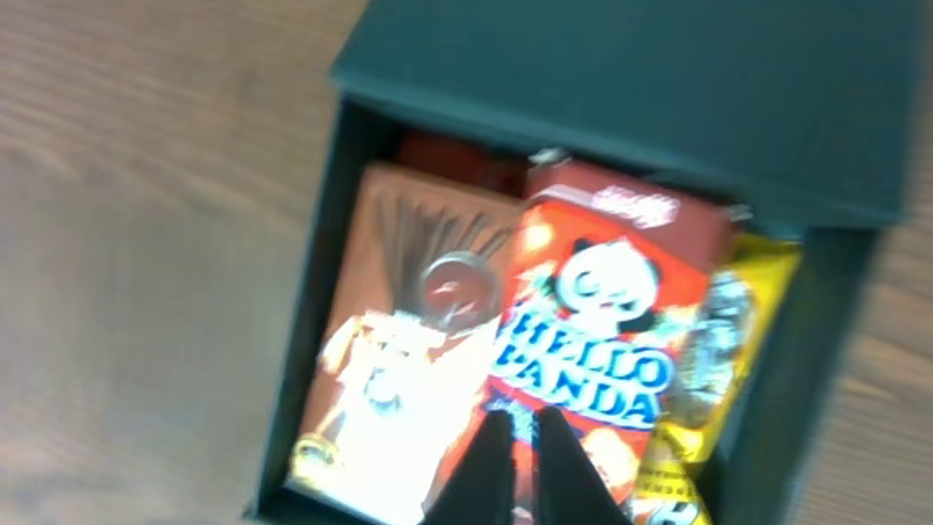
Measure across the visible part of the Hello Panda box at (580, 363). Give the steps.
True size ≈ 6.0 cm
Edge pixels: (496, 338), (666, 389)
Apparent size = √((666 - 496)² + (389 - 338)²) = 177 px
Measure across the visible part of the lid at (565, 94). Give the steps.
True size ≈ 20.0 cm
Edge pixels: (346, 94), (912, 94)
Apparent size = 912 - 346 = 566 px
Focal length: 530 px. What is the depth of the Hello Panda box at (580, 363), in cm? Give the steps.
Depth = focal length × true size / apparent size = 530 × 6.0 / 177 = 18.0 cm
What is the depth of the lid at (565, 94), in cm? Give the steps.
Depth = focal length × true size / apparent size = 530 × 20.0 / 566 = 18.7 cm
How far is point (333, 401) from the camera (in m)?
0.22
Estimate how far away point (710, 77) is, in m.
0.18
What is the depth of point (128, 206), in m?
0.31
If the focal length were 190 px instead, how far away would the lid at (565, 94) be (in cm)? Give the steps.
Depth = focal length × true size / apparent size = 190 × 20.0 / 566 = 6.7 cm
